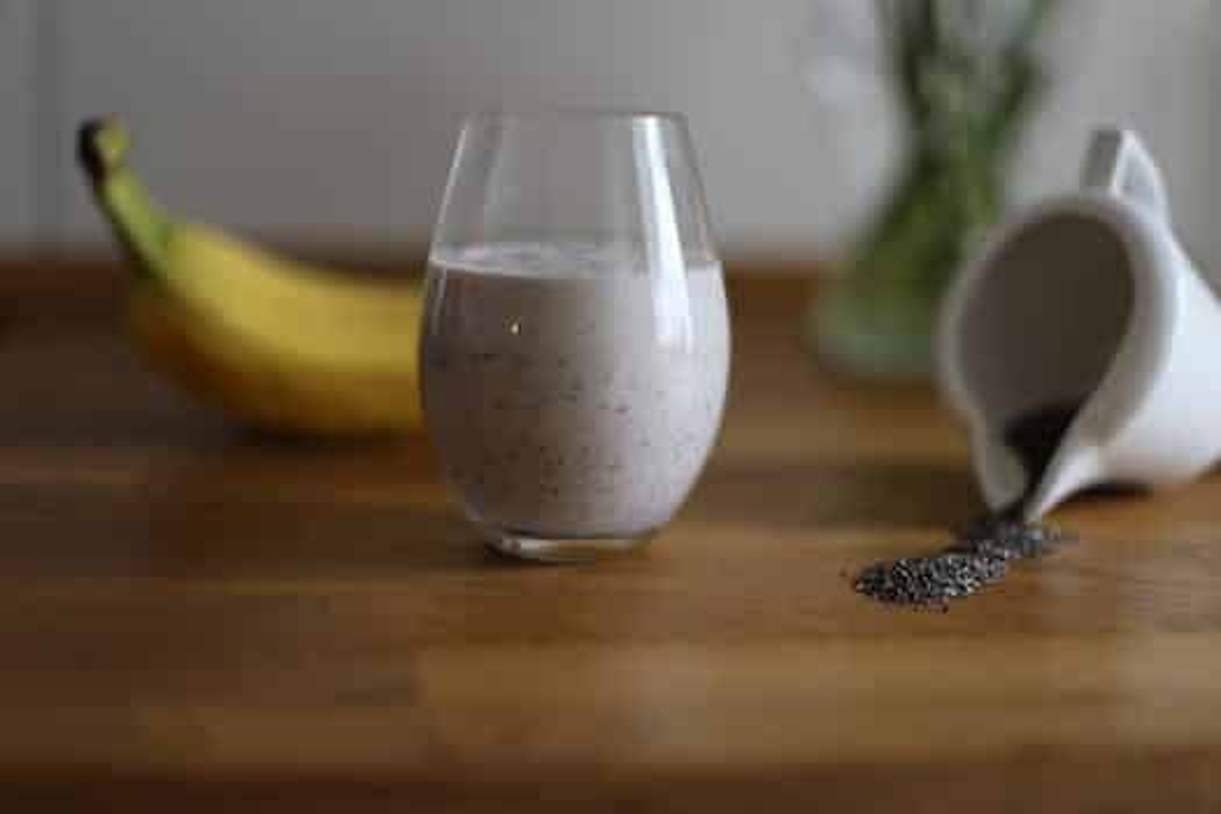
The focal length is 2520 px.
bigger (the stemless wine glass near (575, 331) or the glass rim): the stemless wine glass
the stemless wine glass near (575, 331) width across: 77 mm
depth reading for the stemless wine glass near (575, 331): 644 mm
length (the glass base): 43 mm
